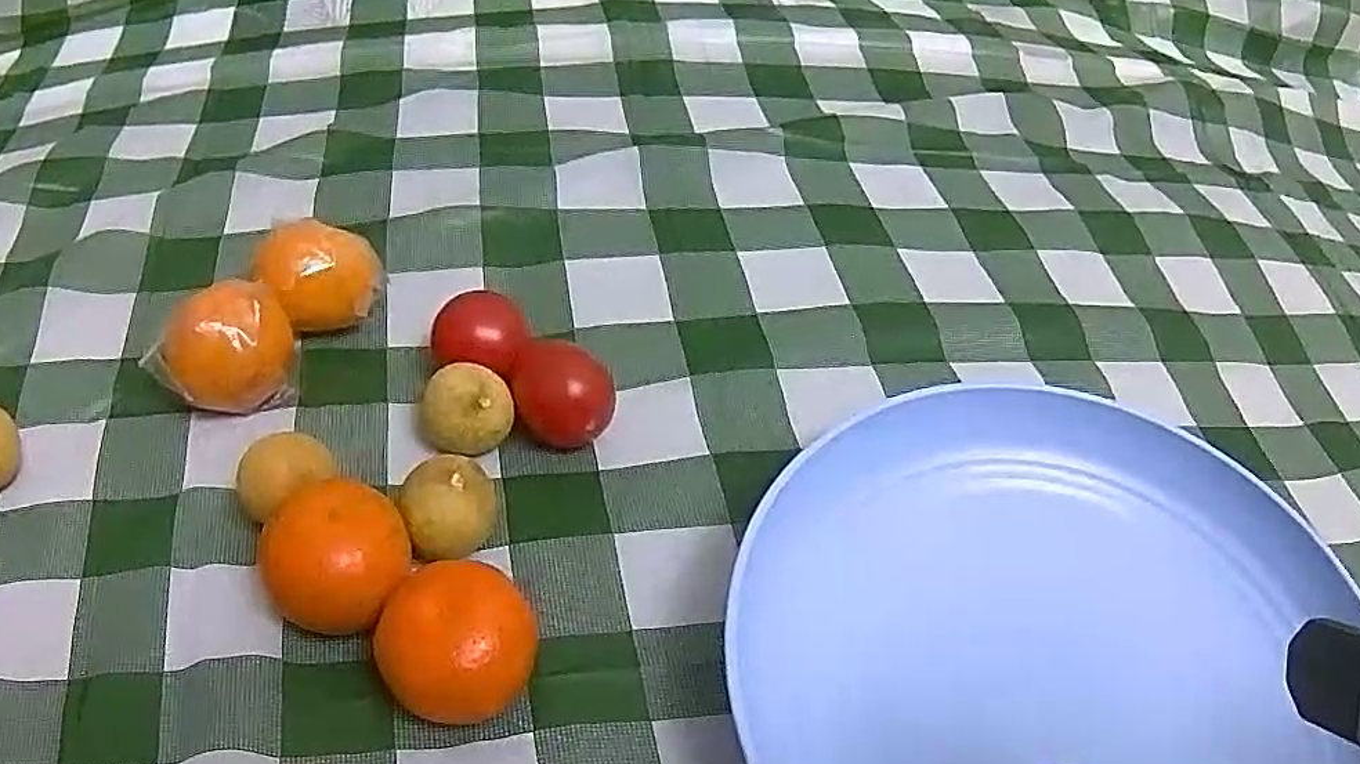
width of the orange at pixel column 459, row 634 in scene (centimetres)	3.8
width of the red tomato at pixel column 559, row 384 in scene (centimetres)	3.1
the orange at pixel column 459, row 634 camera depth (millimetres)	224
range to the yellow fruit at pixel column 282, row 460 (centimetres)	25.0
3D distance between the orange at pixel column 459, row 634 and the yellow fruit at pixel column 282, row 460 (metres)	0.073
